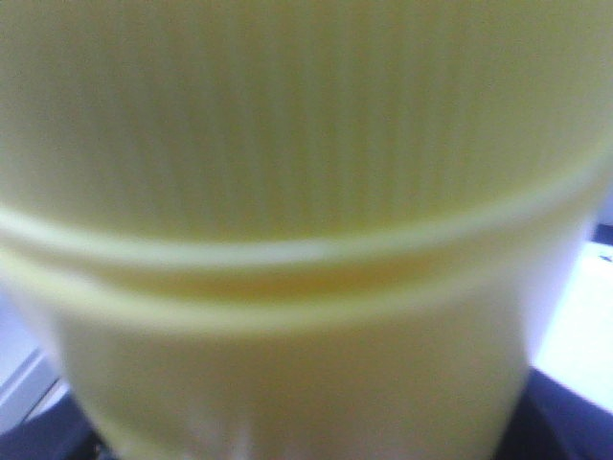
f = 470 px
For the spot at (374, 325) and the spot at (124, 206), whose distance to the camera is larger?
The spot at (124, 206).
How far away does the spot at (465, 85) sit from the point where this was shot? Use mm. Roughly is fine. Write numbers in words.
One hundred twenty-one millimetres.
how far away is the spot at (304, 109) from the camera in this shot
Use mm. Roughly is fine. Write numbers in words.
One hundred seven millimetres.
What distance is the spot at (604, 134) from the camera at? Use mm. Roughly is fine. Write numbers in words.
Two hundred forty-one millimetres.
